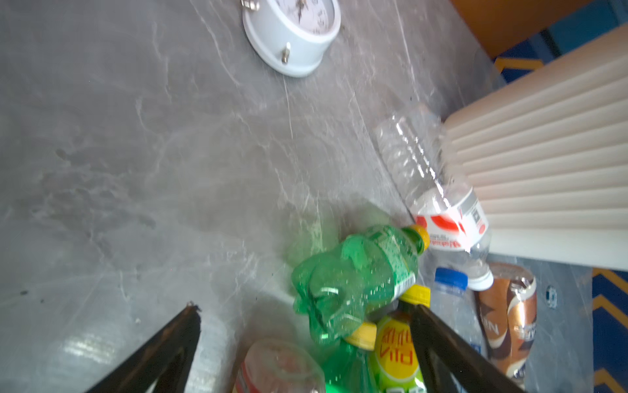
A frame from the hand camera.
- Please tell me whether the spot at <225, 152> or the spot at <422, 91> is farther from the camera.
= spot at <422, 91>
- What is the depth value of the spot at <118, 323> in cm?
= 14.8
- The spot at <101, 186> — depth in cm?
= 15.3
- I want to know how far the spot at <152, 33> is from the camera. Measure in cm.
= 17.8
- please estimate depth for the spot at <345, 267>
Measure in cm.
= 17.0
- Camera distance of the spot at <214, 184> in cm?
= 18.6
- Quick check: how far is the spot at <422, 91> from the spot at <225, 152> in cm?
= 30.3
